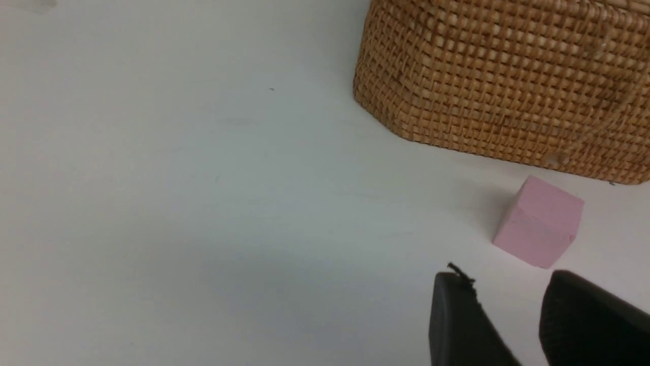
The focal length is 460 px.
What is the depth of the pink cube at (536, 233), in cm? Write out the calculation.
Real size ≈ 4.7 cm
Edges: (522, 260), (560, 188)
Size in the image = √((560 - 522)² + (260 - 188)²) = 81 px
Depth = focal length · real size / size in the image = 460 · 4.7 / 81 = 26.7 cm
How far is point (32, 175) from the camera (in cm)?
25.1
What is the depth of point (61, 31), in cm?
35.1
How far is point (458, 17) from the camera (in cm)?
26.6
